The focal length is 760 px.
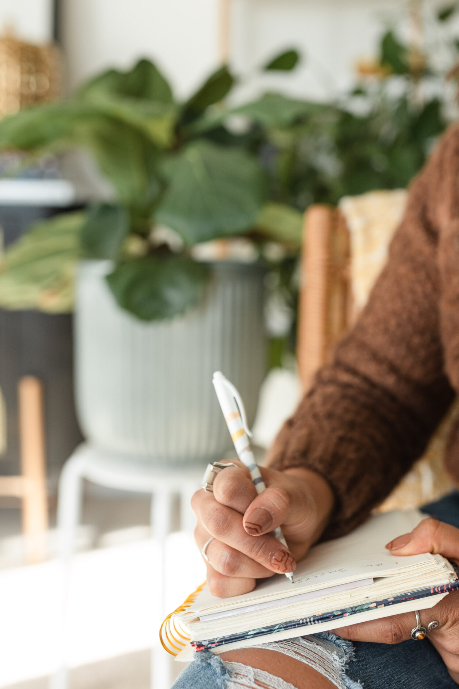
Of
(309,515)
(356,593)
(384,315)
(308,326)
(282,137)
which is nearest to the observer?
(356,593)

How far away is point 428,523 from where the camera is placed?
54 centimetres

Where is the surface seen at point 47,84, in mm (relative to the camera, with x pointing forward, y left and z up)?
(1824, 437, 626)

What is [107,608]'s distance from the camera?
160 cm

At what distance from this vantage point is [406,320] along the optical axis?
2.55 ft

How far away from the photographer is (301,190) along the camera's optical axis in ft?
5.26

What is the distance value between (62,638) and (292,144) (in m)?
1.01

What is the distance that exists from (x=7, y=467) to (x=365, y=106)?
129cm

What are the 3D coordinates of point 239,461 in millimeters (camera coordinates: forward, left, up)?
(589, -8, -90)

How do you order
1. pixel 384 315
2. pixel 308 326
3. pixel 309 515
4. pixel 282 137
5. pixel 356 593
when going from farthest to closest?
pixel 282 137, pixel 308 326, pixel 384 315, pixel 309 515, pixel 356 593

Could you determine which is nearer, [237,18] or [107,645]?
[107,645]

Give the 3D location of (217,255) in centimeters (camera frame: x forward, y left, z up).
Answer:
(182, 3, 21)

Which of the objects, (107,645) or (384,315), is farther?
(107,645)

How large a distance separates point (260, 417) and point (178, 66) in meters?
1.02

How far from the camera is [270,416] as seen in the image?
2.24 m

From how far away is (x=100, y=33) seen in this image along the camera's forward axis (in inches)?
82.2

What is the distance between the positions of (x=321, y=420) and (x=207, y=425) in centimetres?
50

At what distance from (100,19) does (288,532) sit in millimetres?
1859

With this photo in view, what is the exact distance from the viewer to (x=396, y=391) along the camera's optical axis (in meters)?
0.78

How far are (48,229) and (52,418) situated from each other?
0.66 meters

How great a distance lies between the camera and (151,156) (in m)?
1.22

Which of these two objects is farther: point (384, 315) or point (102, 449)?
point (102, 449)

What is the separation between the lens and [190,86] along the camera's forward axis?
6.94 feet
